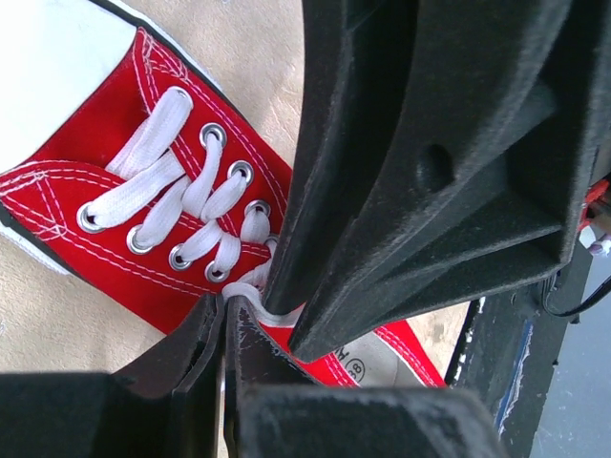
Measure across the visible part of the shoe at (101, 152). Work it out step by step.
Actual size: about 8.5 cm
Endpoints: (28, 252), (179, 46)
Size in the image = sqrt((179 - 28)^2 + (252 - 46)^2) = 255 px
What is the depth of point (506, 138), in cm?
6.4
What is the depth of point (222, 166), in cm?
14.0
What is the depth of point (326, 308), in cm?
10.5
